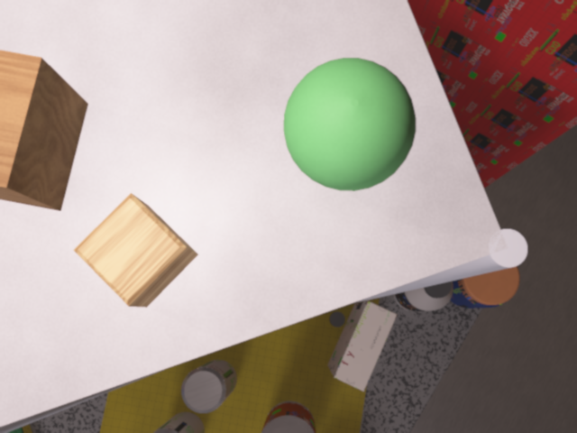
Estimate the real-world distance between the cube at (x=135, y=252) and the can at (x=208, y=386).
Answer:
0.564 m
Distance from camera: which is greater, the ball at (x=349, y=124) or the box at (x=361, y=344)?
Answer:
the box
Does the camera see the cube at (x=135, y=252) from a shorter distance than the can at (x=208, y=386)?
Answer:
yes
I want to know how far the box at (x=361, y=344) is from the ball at (x=349, y=124).
Answer:
0.541 m
As seen in the photo, which lies farther from the camera: the spot at (x=170, y=409) or the spot at (x=181, y=431)?
Answer:
the spot at (x=170, y=409)
How far back from the spot at (x=357, y=107) is the spot at (x=207, y=379) along the optical axis?
Answer:
0.543 m
How far is the spot at (x=170, y=409) from the spot at (x=8, y=344)?
Answer:
0.676 m
Is the spot at (x=40, y=99) in excess of 0.1 m from the lens?
Answer:
yes
